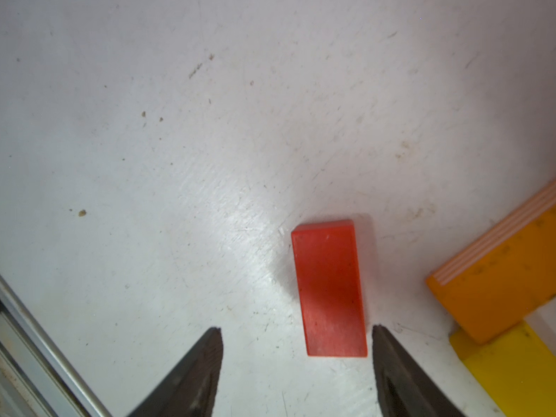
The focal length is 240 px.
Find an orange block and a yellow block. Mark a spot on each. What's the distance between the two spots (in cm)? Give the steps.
Orange block: pixel (543, 243), depth ≈ 9.2 cm
Yellow block: pixel (521, 374), depth ≈ 9.9 cm
Difference in the image plane ≈ 5.2 cm
Depth difference = 9.9 − 9.2 = 0.7 cm
Total distance = √(difference in the image plane² + depth difference²) = √(5.2² + 0.7²) = 5.2 cm
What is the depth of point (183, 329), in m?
0.15
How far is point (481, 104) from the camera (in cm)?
10.3
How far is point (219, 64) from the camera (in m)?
0.12
